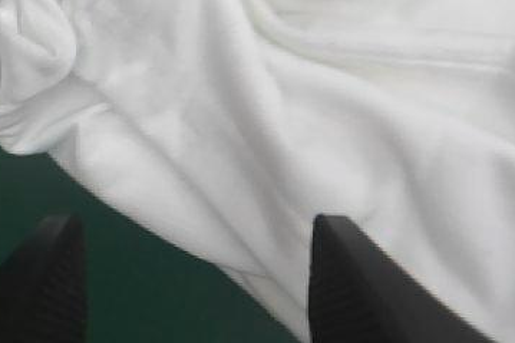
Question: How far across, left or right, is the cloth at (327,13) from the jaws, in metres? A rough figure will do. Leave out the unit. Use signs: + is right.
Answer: +0.04

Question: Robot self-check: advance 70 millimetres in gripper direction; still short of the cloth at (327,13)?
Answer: yep

